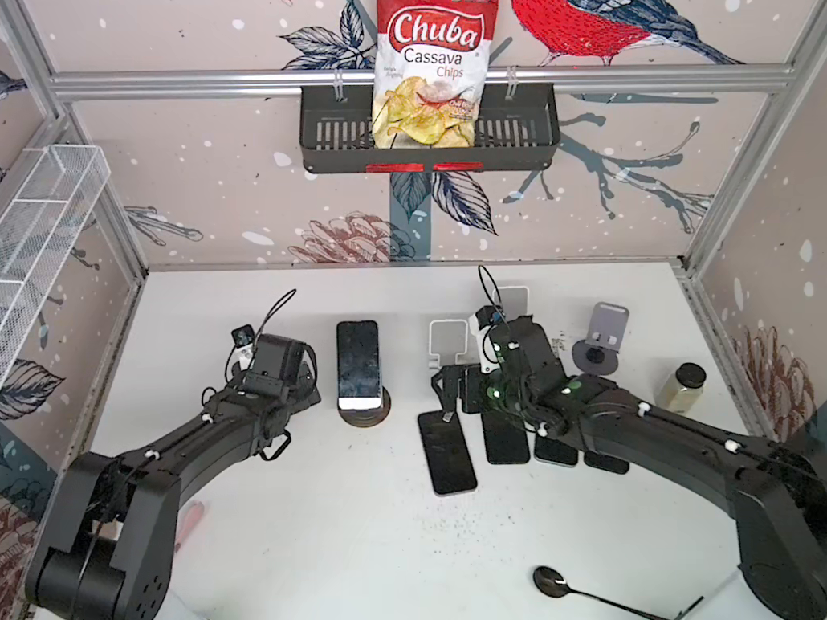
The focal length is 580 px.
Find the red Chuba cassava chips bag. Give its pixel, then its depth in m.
(431, 37), 0.844 m
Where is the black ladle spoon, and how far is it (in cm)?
(549, 581), 81.0 cm
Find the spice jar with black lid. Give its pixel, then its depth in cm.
(680, 392), 94.1 cm
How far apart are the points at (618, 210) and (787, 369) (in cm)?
41.7
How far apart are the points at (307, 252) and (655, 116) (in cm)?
71.8
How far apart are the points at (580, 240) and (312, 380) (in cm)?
67.6
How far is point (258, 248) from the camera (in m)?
1.24
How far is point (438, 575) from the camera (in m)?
0.84
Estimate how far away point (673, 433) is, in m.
0.55
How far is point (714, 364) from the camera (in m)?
1.07
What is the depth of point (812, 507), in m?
0.50
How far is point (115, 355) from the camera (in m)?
1.16
